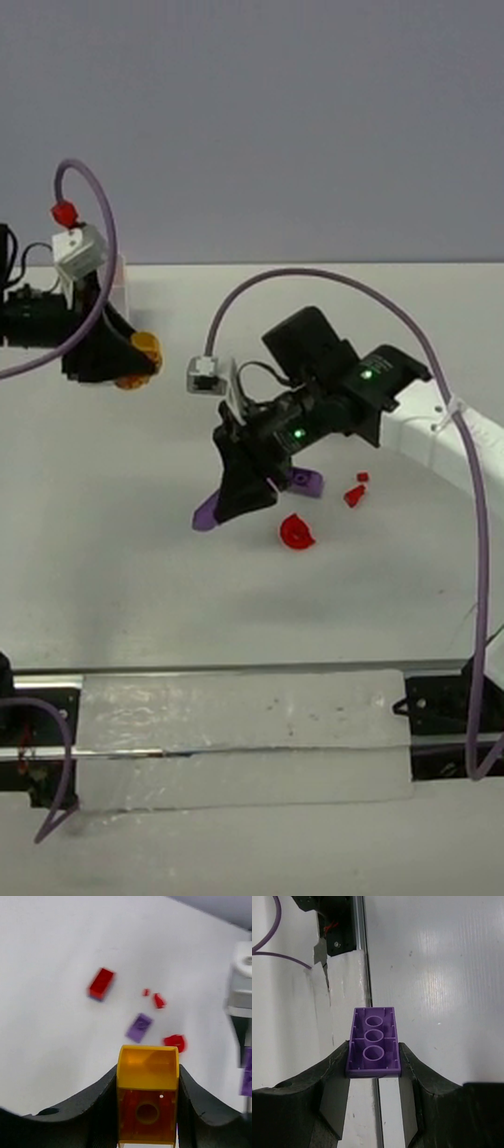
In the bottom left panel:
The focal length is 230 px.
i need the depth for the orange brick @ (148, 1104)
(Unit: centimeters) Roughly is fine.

Looking through the camera, the orange brick @ (148, 1104) is about 12 cm away.

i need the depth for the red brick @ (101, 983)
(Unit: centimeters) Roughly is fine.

Looking through the camera, the red brick @ (101, 983) is about 47 cm away.

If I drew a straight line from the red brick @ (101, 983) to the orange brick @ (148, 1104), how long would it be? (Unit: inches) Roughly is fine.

From the red brick @ (101, 983) to the orange brick @ (148, 1104) it is 16 in.

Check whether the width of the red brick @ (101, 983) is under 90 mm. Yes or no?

Yes

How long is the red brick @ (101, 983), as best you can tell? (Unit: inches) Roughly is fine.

The estimated length of the red brick @ (101, 983) is 3 in.

